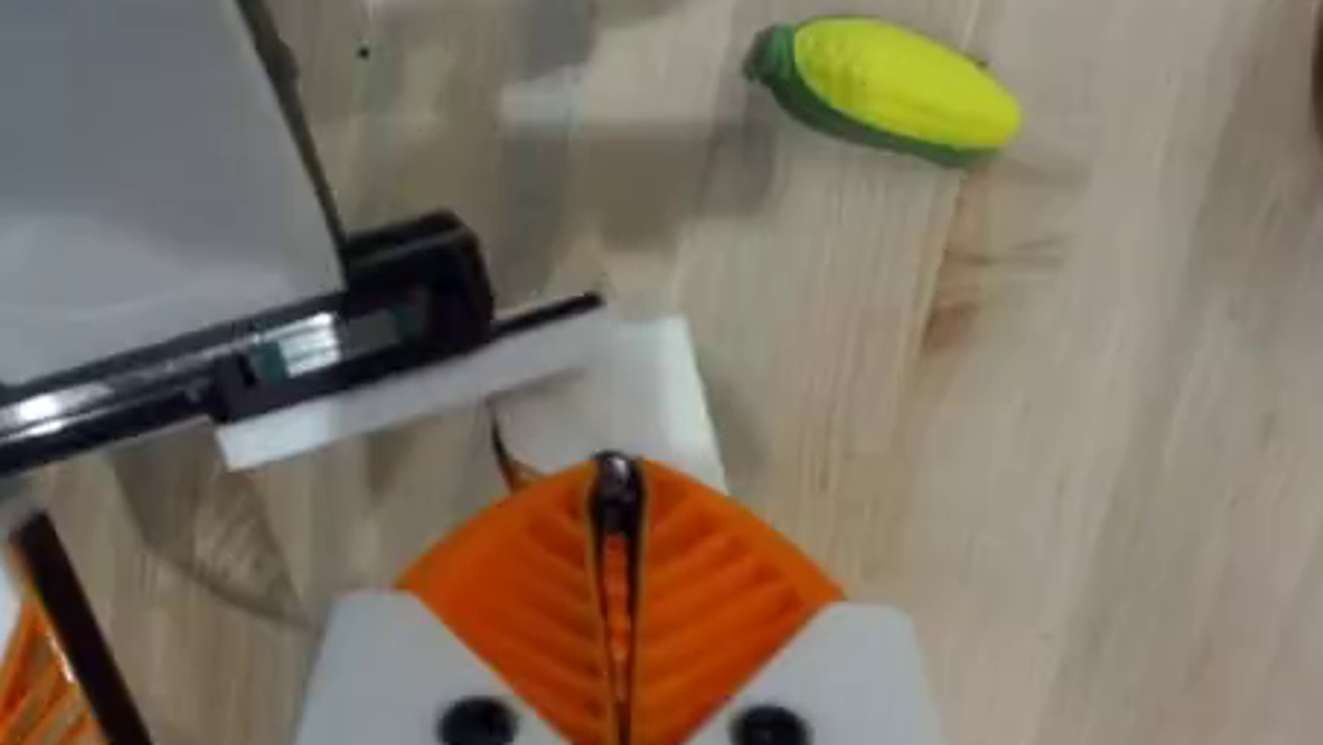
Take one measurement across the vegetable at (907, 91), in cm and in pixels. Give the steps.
Physical size ≈ 9.2 cm
Edges: (751, 47), (1019, 123)
Size in the image = √((1019 - 751)² + (123 - 47)²) = 279 px
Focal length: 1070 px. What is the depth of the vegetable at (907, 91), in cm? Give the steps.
Depth = focal length × physical size / size in the image = 1070 × 9.2 / 279 = 35.3 cm
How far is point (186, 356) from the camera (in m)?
0.17
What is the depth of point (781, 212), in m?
0.37
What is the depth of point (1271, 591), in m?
0.44
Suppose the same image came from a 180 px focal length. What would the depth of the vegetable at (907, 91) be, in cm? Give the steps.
Depth = focal length × physical size / size in the image = 180 × 9.2 / 279 = 5.9 cm
